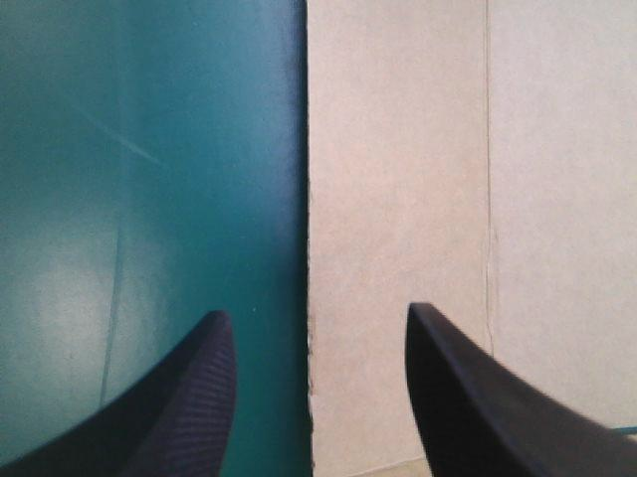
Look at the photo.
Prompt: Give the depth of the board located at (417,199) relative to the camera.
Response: Roughly 25.6 centimeters.

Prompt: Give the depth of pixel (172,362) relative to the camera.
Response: Roughly 9.1 centimeters.

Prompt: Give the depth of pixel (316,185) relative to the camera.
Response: Roughly 25.1 centimeters.

